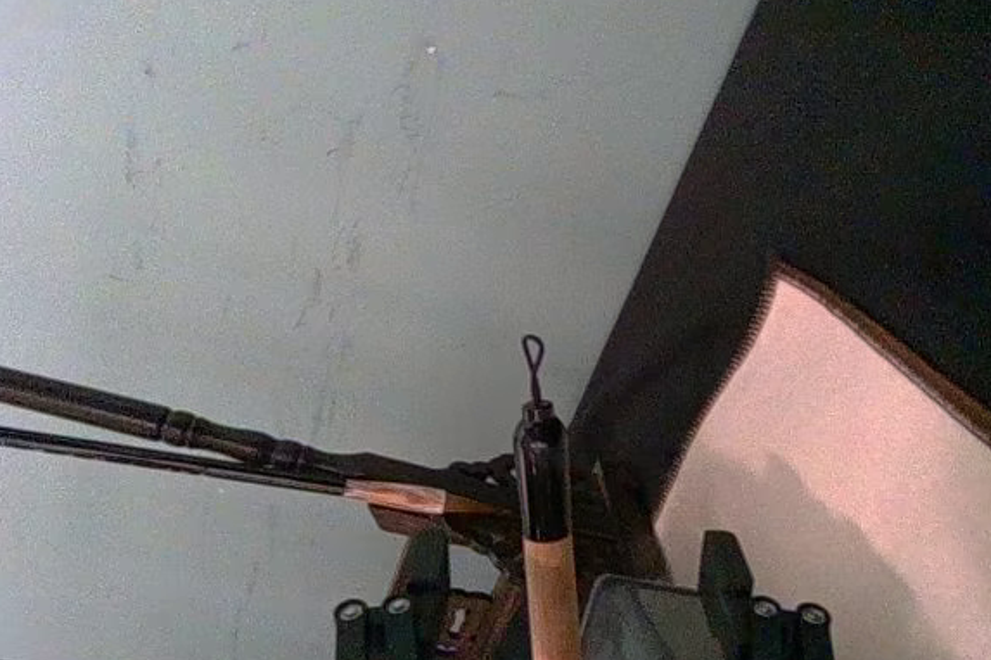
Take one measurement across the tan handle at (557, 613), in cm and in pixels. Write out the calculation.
Actual size ~ 1.3 cm
Edges: (530, 616), (578, 612)
Size in the image = sqrt((578 - 530)**2 + (616 - 612)**2) = 48 px
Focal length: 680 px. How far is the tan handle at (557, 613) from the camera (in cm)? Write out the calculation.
Depth = focal length * actual size / size in the image = 680 * 1.3 / 48 = 18.4 cm
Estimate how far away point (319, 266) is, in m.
0.399
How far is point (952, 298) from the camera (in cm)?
18.8
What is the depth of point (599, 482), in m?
0.331
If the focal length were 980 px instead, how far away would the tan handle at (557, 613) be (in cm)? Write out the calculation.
Depth = focal length * actual size / size in the image = 980 * 1.3 / 48 = 26.5 cm
